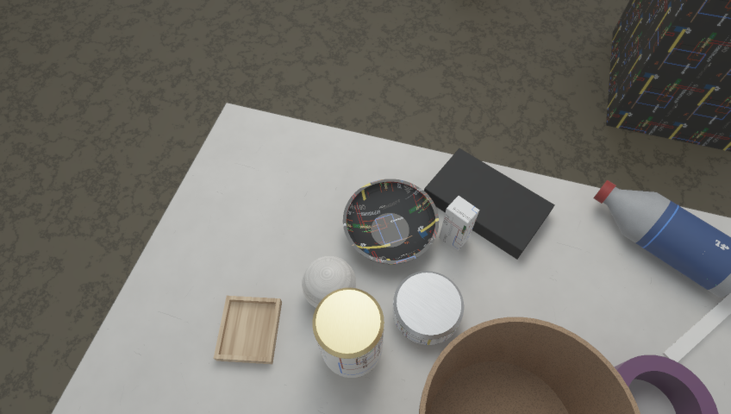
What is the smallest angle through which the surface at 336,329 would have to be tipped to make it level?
0 degrees
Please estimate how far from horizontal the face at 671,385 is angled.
90 degrees
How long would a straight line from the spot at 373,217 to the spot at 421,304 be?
5.8 in
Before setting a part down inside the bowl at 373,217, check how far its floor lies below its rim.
1.2 in
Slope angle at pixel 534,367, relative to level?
79 degrees
